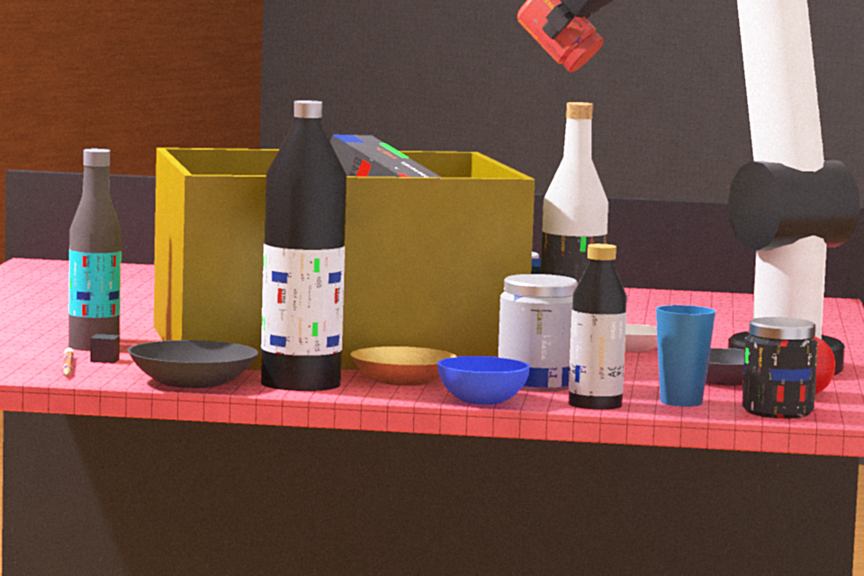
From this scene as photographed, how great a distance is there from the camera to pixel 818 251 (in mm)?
3153

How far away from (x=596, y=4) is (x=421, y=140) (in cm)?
391.9

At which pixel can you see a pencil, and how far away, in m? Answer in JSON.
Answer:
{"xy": [67, 362], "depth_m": 3.029}

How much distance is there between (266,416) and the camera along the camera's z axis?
2921mm

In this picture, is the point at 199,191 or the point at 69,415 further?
the point at 69,415

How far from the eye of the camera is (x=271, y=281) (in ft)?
9.696

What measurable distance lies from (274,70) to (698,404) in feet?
16.002

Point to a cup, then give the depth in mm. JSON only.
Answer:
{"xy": [683, 352], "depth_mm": 2930}

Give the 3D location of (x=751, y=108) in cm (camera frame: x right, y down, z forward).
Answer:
(37.3, -20.9, 317.3)

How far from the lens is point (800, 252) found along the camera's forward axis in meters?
3.142

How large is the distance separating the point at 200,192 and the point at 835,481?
46.90 inches

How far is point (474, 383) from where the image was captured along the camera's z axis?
2890mm

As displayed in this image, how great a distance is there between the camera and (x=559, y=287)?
298.7 centimetres

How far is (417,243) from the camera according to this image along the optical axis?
10.136 ft

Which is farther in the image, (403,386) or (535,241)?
(535,241)

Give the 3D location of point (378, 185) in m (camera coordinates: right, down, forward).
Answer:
(-0.060, -0.115, 3.070)

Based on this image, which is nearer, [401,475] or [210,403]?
[210,403]

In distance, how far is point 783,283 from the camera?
314.9 cm

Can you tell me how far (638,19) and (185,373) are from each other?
13.819 ft
